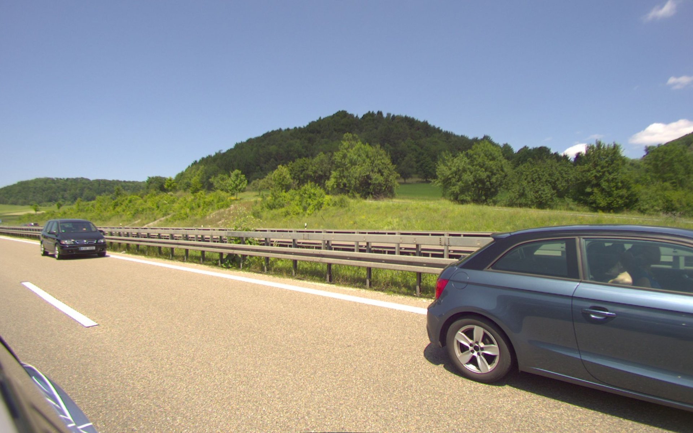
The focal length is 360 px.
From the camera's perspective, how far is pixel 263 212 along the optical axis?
5464 cm

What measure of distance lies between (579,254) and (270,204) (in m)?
52.4

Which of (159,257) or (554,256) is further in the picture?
(159,257)

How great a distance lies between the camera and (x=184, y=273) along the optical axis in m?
10.3

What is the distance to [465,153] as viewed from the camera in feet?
204

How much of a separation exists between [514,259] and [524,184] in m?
55.0

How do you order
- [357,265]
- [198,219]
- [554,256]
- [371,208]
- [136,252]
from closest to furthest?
[554,256]
[357,265]
[136,252]
[371,208]
[198,219]

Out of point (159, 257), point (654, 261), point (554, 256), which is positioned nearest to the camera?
point (654, 261)

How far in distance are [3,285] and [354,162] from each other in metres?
58.8

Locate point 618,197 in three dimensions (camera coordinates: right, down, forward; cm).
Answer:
(3765, -236, 4891)

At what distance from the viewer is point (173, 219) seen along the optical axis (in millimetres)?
66519

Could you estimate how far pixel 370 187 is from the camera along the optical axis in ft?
203

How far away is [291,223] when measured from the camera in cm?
4534

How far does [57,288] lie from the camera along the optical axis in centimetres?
820

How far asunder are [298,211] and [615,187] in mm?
43284

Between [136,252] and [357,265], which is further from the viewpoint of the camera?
[136,252]

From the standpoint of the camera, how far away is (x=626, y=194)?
161 feet

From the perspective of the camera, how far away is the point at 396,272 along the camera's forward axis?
332 inches

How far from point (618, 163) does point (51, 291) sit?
61396 mm

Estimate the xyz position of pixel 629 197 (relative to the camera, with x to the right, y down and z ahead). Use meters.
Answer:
(39.78, -2.43, 49.68)

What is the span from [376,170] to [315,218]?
69.1 ft

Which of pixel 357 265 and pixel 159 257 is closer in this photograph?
pixel 357 265

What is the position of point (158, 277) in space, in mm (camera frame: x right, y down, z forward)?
(-4898, 1626, 9638)
